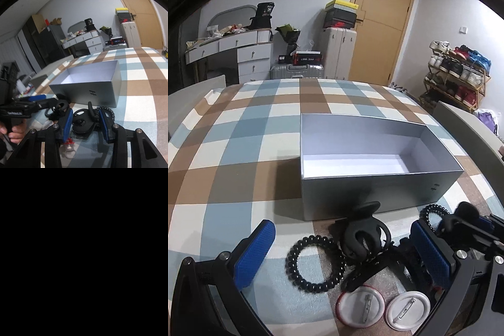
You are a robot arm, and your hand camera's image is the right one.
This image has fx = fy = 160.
> Camera-wise, the spot at pixel [258, 63] or the spot at pixel [388, 47], which is closer? Return JSON.
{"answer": "spot at pixel [258, 63]"}
> Camera-to-spot at pixel [246, 174] range? Use cm. Return JSON.
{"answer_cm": 17.7}
> What's the distance from my viewpoint to the grey box lid at [477, 144]? Use cm. Return JSON.
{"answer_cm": 32.8}
> How far is the grey box lid at [477, 144] located from the spot at pixel [388, 47]? Use cm. Return JSON.
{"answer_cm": 219.6}
> Estimate the camera's range to the shoe rack at [456, 74]. Use cm. Return JSON.
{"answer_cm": 93.3}
> Find which of the spot at pixel [293, 199] and the spot at pixel [271, 156] lies farther from the camera. Return JSON.
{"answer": "spot at pixel [271, 156]"}
